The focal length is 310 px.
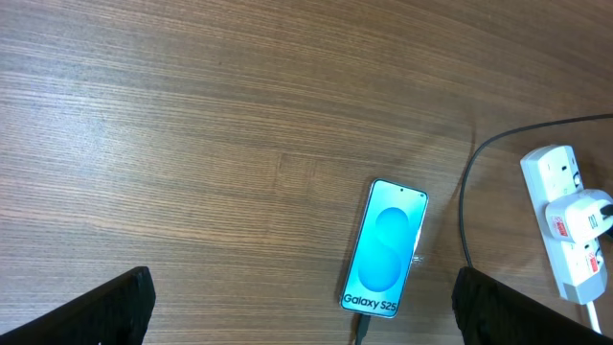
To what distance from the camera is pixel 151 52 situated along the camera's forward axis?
0.940ft

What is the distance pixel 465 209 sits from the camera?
37.4cm

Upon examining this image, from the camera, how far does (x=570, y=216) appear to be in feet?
1.135

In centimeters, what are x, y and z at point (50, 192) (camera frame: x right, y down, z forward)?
(-22.7, 1.6, 27.2)

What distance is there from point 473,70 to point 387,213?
20.3 cm

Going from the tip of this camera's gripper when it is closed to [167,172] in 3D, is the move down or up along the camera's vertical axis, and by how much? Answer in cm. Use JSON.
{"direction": "up", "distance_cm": 3.4}

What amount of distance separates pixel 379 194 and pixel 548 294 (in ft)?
0.953

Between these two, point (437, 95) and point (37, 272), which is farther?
point (437, 95)

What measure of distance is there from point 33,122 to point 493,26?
496 mm

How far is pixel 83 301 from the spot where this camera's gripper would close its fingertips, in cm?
5.6

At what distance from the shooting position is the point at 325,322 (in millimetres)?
337

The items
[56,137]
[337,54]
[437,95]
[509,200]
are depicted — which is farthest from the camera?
[509,200]

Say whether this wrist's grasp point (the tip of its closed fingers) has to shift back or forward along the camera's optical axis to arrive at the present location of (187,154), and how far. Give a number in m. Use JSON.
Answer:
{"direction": "forward", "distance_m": 0.202}

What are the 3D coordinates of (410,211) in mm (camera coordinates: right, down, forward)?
(115, 42, 345)

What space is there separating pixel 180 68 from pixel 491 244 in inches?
16.09

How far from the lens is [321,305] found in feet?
1.099

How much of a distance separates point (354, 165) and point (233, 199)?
133mm

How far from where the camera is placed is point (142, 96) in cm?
28.6

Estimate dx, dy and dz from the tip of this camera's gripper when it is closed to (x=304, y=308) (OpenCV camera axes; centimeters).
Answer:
(-0.2, 11.0, 23.6)

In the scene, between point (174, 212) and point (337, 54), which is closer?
point (174, 212)

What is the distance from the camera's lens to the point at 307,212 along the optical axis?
328mm

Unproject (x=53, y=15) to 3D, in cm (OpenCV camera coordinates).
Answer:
(-22.1, -13.7, 26.8)

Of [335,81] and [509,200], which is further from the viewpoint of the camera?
[509,200]

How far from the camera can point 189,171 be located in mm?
298

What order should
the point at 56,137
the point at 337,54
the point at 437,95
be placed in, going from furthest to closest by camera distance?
the point at 437,95, the point at 337,54, the point at 56,137

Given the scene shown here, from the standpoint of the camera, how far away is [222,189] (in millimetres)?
306

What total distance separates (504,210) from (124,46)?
0.459 meters
